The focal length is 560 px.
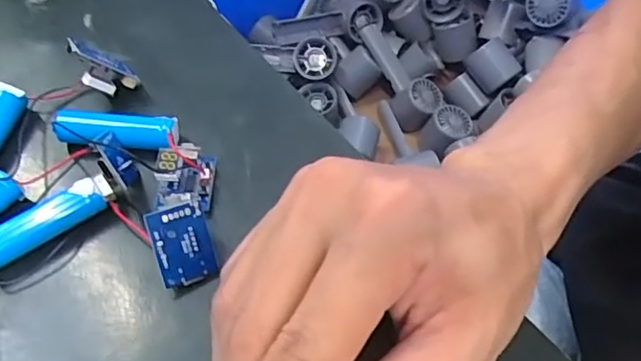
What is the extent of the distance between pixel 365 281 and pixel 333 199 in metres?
0.026

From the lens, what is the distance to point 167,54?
28.1 centimetres

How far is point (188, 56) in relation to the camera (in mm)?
280

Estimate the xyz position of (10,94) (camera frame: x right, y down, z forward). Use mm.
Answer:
(-135, -37, 245)

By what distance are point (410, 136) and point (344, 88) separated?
11.5cm

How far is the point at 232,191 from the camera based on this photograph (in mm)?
242

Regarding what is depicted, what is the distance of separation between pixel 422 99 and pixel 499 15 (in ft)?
0.500

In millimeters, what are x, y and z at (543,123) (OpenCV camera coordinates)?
(91, -23, 230)

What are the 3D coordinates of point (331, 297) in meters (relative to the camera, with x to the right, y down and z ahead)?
(0.003, 0.028, 0.137)

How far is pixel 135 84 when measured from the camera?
262mm

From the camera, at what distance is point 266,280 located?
149mm

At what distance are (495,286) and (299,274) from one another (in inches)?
2.15

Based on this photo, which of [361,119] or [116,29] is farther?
[361,119]

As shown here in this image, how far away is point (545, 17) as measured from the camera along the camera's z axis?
2.299ft

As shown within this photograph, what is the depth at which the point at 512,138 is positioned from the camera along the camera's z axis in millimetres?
228

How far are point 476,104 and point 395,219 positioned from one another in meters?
0.666

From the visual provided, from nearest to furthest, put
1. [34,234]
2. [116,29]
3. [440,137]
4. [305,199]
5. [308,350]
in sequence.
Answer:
[308,350], [305,199], [34,234], [116,29], [440,137]

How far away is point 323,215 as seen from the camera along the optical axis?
152 millimetres

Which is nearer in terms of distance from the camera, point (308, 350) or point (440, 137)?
point (308, 350)

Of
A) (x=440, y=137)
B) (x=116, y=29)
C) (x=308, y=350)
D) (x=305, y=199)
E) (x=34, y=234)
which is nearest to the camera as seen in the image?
(x=308, y=350)

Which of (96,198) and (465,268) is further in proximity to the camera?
(96,198)

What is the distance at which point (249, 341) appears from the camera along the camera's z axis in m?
0.145

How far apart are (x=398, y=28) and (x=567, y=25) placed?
0.736 ft
